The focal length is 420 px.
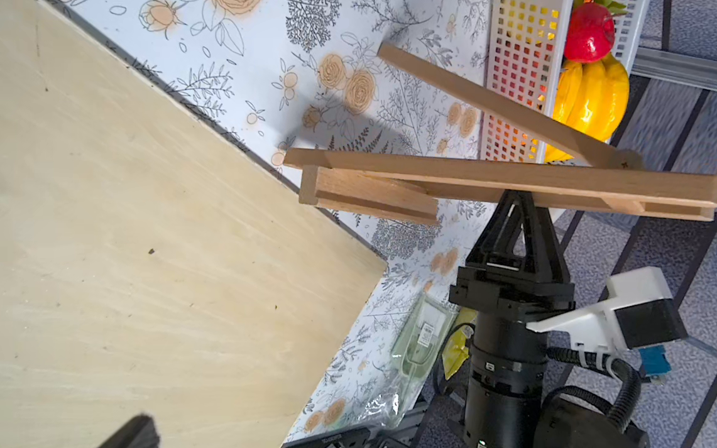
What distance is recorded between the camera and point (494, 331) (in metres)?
0.330

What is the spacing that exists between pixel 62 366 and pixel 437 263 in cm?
48.3

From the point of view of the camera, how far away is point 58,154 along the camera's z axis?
0.756 feet

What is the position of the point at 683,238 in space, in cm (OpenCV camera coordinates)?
(52.9, 2.0, 69.1)

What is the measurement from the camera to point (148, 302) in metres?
0.309

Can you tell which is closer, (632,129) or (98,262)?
(98,262)

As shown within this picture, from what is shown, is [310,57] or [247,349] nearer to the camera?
[310,57]

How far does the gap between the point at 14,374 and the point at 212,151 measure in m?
0.172

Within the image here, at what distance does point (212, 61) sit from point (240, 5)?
0.039m

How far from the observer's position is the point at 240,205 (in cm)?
33.2

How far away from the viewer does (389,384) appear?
2.206ft

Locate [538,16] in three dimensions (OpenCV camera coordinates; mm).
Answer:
(186, -202, 423)

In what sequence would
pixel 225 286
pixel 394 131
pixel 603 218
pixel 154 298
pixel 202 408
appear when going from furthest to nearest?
1. pixel 603 218
2. pixel 394 131
3. pixel 202 408
4. pixel 225 286
5. pixel 154 298

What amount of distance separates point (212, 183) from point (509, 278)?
0.233 m

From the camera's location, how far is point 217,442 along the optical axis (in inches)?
16.94

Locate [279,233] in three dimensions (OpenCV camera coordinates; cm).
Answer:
(-6.9, 0.7, 37.5)

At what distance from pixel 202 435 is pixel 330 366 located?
0.175 meters

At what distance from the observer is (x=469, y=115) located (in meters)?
0.545

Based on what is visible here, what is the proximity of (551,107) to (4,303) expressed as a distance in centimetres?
48.0

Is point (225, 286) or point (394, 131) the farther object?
point (394, 131)

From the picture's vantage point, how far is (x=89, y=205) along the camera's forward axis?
0.831 ft

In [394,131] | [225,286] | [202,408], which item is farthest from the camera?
[394,131]

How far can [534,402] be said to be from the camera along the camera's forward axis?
330 millimetres
